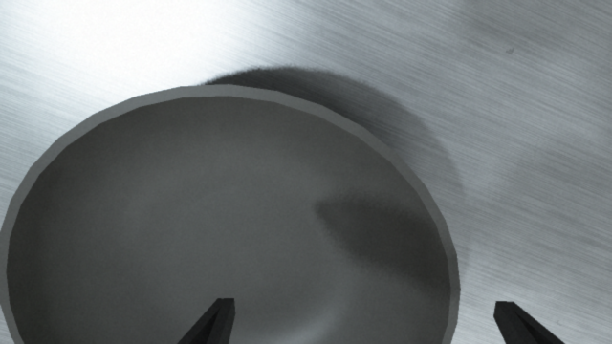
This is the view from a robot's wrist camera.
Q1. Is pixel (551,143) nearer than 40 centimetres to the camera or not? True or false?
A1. True

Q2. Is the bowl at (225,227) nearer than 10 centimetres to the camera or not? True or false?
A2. False

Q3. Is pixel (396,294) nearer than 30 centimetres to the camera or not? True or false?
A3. True

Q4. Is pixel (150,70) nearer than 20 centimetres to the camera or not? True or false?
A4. True

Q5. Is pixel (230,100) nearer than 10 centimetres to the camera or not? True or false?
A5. False

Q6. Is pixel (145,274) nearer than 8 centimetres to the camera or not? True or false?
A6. False

